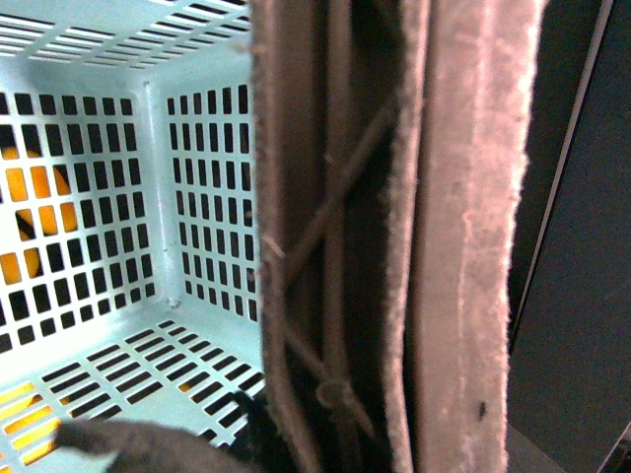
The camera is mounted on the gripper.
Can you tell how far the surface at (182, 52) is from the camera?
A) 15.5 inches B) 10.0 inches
B) 10.0 inches
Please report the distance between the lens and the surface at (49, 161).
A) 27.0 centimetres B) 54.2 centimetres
A) 27.0 centimetres
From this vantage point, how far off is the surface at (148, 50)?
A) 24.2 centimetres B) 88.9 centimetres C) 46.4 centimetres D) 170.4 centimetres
A) 24.2 centimetres
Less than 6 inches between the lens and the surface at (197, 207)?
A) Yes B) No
B) No
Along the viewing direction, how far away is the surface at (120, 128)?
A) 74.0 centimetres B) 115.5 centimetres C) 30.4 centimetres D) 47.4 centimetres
C) 30.4 centimetres
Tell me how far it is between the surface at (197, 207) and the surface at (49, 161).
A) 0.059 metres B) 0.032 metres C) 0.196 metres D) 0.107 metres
D) 0.107 metres
